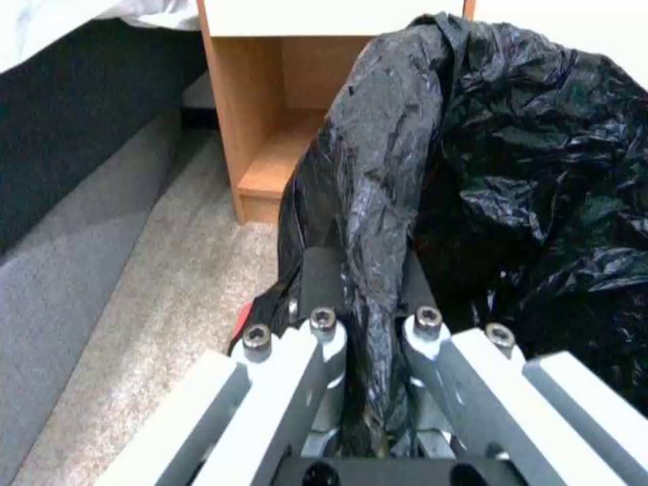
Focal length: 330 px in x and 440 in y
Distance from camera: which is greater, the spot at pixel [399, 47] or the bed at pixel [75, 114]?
the bed at pixel [75, 114]
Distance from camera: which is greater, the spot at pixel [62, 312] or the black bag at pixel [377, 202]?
the spot at pixel [62, 312]
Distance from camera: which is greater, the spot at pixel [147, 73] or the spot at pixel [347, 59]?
the spot at pixel [347, 59]
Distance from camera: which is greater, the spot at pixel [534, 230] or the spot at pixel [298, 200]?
the spot at pixel [534, 230]
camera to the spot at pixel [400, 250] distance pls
around 4.0 inches
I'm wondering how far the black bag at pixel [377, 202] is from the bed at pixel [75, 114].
around 18.0 inches
